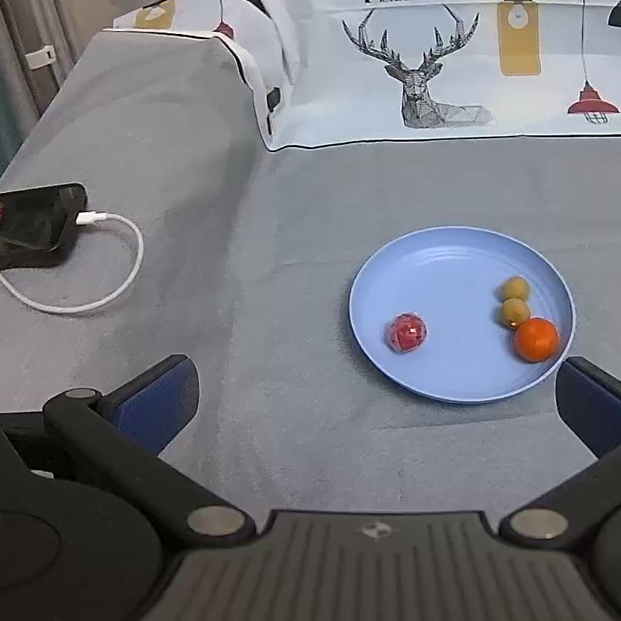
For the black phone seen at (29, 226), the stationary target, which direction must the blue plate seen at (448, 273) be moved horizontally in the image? left
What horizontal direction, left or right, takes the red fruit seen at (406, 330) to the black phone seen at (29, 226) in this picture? left
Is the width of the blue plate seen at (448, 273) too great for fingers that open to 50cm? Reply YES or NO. NO.
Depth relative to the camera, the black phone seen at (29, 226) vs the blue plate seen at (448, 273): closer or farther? closer
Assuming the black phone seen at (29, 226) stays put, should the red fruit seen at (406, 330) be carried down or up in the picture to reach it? up
